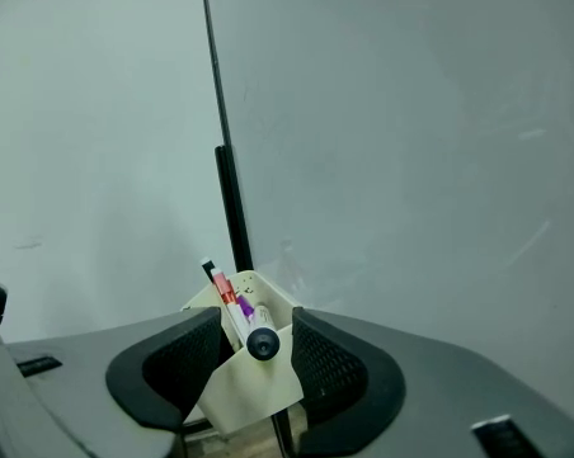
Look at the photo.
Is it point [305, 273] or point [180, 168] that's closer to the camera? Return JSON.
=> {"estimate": "point [305, 273]"}
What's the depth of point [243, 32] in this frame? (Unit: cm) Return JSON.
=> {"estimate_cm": 11.5}
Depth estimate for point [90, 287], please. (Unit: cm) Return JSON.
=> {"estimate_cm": 43.1}
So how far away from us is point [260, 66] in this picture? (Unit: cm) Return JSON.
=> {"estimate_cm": 11.1}
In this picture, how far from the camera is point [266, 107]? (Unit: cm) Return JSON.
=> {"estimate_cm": 12.3}
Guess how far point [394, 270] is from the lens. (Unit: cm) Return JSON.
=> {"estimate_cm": 7.3}
